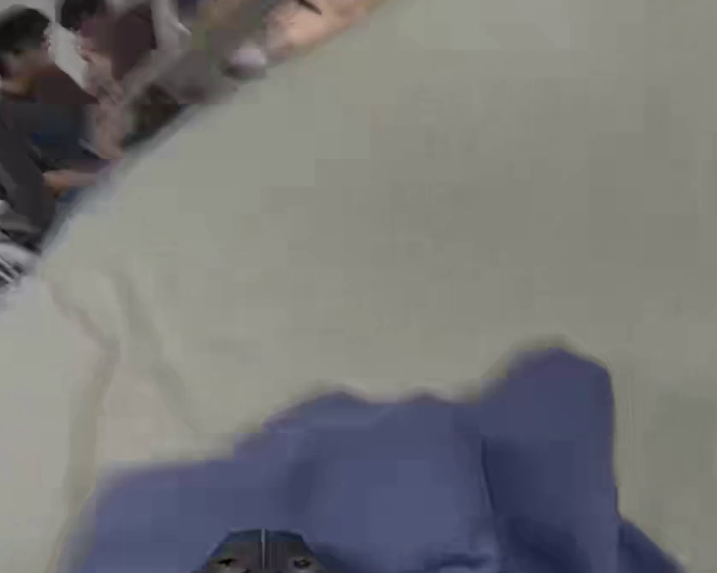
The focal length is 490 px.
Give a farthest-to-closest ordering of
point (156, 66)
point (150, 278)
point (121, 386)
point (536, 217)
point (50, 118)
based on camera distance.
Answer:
point (50, 118) > point (156, 66) > point (150, 278) > point (121, 386) > point (536, 217)

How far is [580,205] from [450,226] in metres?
0.066

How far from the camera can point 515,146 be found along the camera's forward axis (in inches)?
10.07

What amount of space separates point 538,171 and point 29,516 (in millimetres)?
411

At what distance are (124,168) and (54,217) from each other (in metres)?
0.591

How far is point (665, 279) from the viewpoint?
0.157m

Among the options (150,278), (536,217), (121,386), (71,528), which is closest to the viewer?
(536,217)

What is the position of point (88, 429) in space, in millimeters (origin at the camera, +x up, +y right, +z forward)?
(-107, -200, 314)

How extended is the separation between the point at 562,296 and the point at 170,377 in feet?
0.778

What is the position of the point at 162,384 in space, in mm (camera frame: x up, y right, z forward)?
(-64, -127, 295)

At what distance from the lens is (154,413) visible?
0.912ft

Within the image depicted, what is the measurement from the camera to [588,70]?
0.861 feet

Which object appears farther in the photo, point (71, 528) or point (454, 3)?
point (454, 3)

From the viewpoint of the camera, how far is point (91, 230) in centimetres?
80.5

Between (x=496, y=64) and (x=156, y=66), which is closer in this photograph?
(x=496, y=64)

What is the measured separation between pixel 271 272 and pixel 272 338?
0.063 m

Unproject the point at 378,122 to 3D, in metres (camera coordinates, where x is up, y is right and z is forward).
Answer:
(0.129, 0.019, 0.376)

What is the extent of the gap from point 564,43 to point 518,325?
23.1 centimetres

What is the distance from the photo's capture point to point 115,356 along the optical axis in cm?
36.8

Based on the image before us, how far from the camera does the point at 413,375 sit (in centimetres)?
19.4

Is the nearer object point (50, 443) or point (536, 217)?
point (536, 217)

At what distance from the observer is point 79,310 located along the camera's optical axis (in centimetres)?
51.2

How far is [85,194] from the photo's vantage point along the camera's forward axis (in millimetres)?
1400
